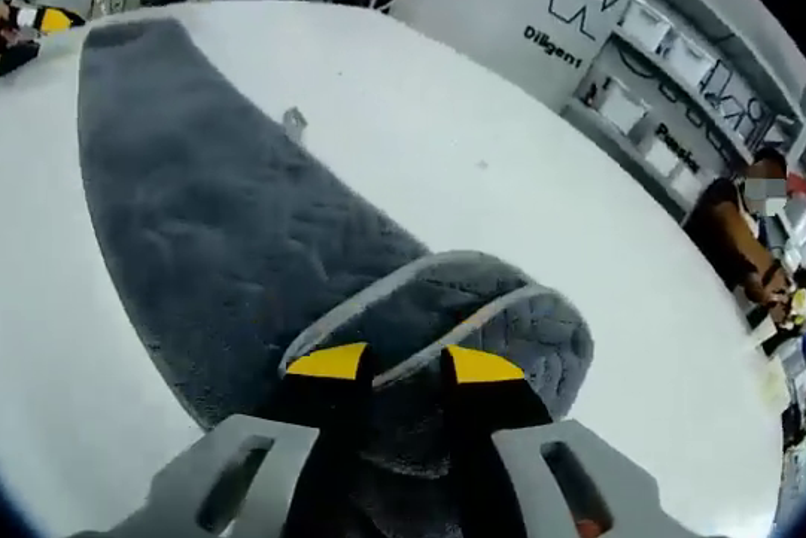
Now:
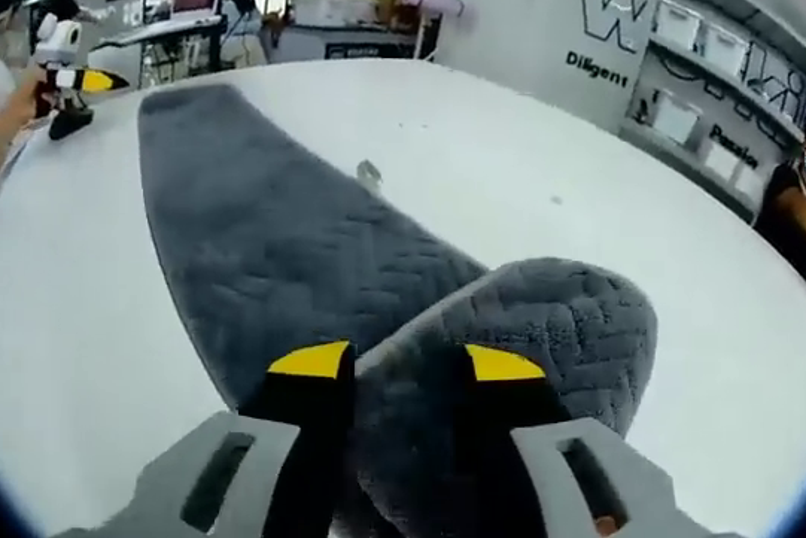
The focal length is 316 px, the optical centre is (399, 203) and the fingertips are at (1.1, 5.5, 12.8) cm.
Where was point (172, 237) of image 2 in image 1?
[100, 175]
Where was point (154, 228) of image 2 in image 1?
[84, 165]
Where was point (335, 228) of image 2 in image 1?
[257, 176]
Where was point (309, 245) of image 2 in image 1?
[230, 190]
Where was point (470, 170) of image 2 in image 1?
[399, 128]
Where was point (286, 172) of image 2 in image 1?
[217, 115]
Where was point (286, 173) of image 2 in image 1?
[217, 117]
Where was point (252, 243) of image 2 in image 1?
[177, 185]
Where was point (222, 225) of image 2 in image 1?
[150, 165]
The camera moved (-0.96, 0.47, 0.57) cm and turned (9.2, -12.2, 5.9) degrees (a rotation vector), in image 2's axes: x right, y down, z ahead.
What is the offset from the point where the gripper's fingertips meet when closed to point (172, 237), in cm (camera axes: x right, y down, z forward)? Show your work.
Match in image 1: (100, 175)
Lens distortion: too large to triangulate
Depth ≈ 18.0 cm
Right of the camera ≈ -16.1 cm
Down from the camera ≈ 2.4 cm
Offset = (right, down, depth) - fingertips = (-16.1, 2.4, 18.0) - (1.1, 5.5, 12.8) = (-17.2, -3.1, 5.2) cm
Between the fingers? no
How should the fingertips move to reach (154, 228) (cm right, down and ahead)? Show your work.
Match in image 1: (84, 165)
Lens distortion: too large to triangulate
Depth ≈ 18.5 cm
Right of the camera ≈ -18.5 cm
Down from the camera ≈ 1.9 cm
Offset = (right, down, depth) - fingertips = (-18.5, 1.9, 18.5) - (1.1, 5.5, 12.8) = (-19.6, -3.6, 5.7) cm
Between the fingers? no
